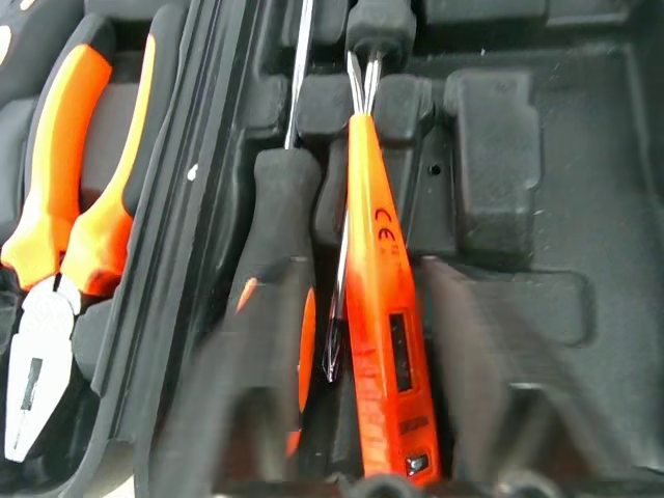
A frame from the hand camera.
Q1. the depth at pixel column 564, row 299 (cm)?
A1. about 10.1 centimeters

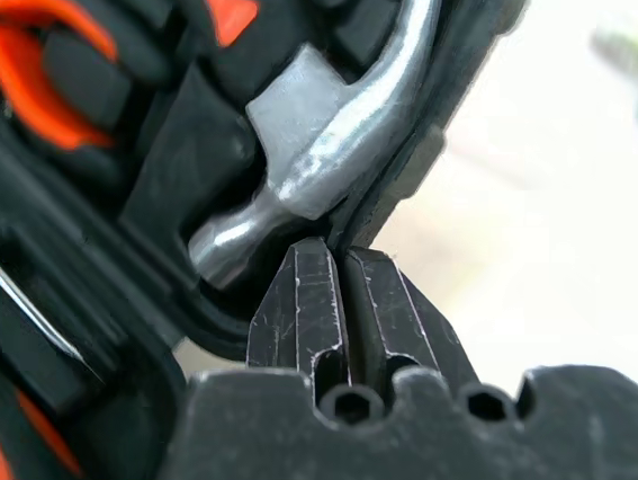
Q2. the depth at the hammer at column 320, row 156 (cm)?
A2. about 8.2 centimeters

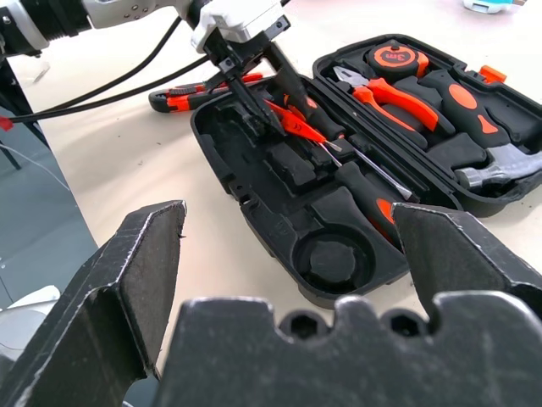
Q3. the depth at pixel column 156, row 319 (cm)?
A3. about 7.3 centimeters

